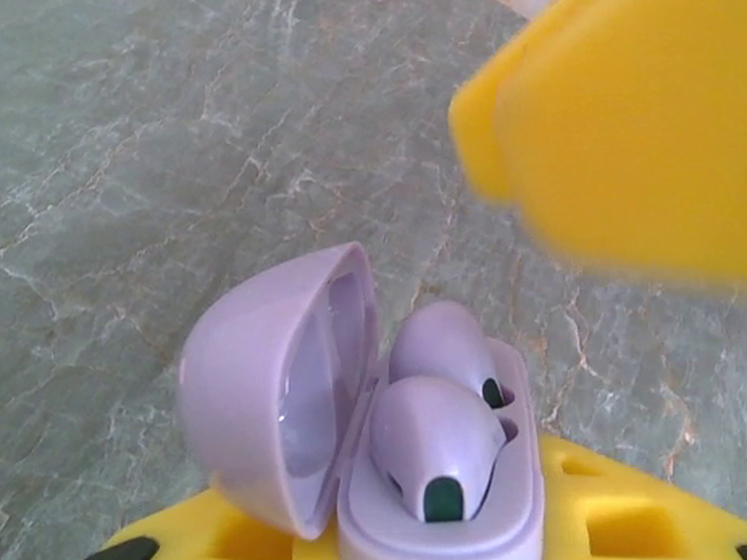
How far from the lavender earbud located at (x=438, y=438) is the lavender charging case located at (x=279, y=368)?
1.6cm

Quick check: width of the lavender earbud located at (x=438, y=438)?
1.3cm

